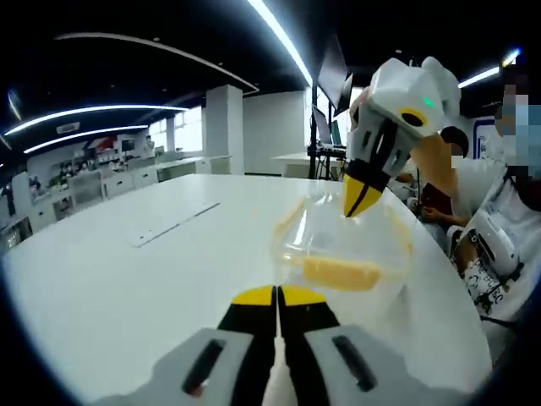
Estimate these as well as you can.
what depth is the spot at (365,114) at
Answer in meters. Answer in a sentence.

It's about 0.15m away.

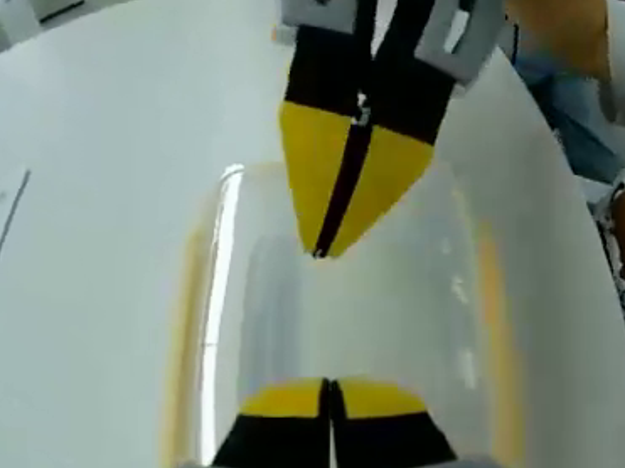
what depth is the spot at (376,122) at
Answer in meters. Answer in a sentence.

It's about 0.10m away.

